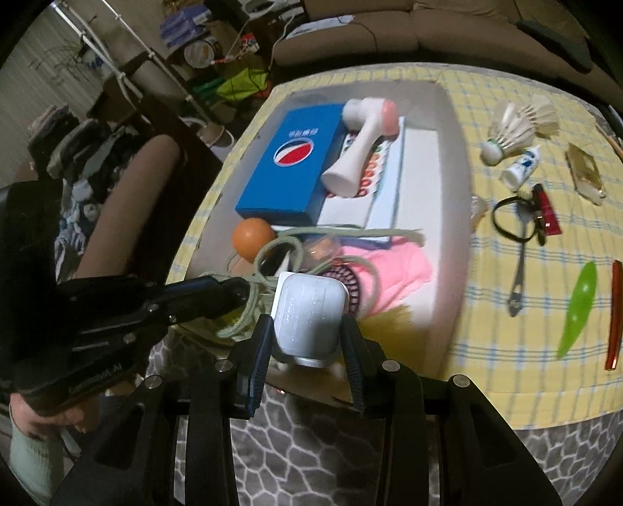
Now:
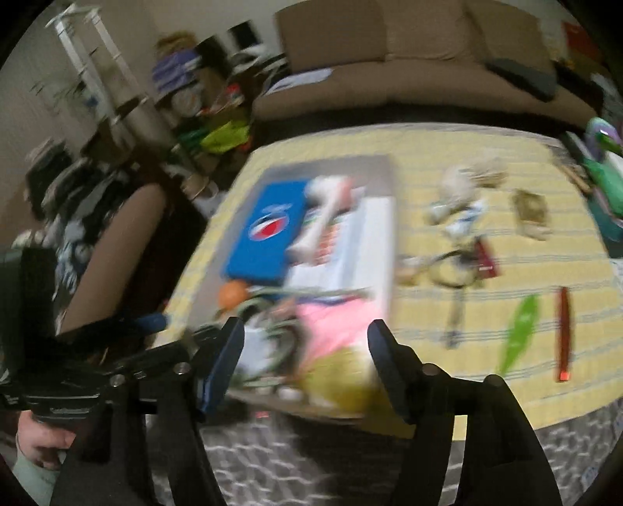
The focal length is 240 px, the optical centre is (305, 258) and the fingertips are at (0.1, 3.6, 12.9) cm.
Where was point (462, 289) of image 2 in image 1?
[523, 243]
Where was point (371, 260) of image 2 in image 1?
[419, 199]
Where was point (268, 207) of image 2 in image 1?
[292, 132]
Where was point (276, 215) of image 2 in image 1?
[302, 139]
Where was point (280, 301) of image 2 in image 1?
[315, 241]
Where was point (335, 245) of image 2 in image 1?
[378, 175]
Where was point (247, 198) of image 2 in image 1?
[265, 125]
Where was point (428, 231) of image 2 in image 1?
[484, 171]
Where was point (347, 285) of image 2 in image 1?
[395, 225]
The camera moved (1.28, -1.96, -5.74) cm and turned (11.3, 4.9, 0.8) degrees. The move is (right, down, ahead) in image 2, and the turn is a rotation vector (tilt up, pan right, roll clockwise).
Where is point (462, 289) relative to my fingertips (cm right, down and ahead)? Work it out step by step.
Match in image 1: (523, 243)
Lens distortion: too large to triangulate
Depth by eye ≈ 22.7 cm
Right of the camera ≈ 17.7 cm
Down from the camera ≈ 3.5 cm
From the fingertips = (right, down, depth) - fingertips = (17.7, 3.5, 22.7) - (0.1, 3.6, 12.9) = (17.6, -0.1, 9.8) cm
Between the fingers? no
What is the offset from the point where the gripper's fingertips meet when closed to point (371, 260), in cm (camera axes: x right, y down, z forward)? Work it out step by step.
Match in image 1: (419, 199)
Lens distortion: too large to triangulate
Depth by eye ≈ 28.4 cm
Right of the camera ≈ 8.0 cm
Down from the camera ≈ 0.3 cm
From the fingertips = (right, down, depth) - fingertips = (8.0, 0.3, 28.4) - (0.1, 3.6, 12.9) = (7.9, -3.3, 15.5) cm
Between the fingers? no
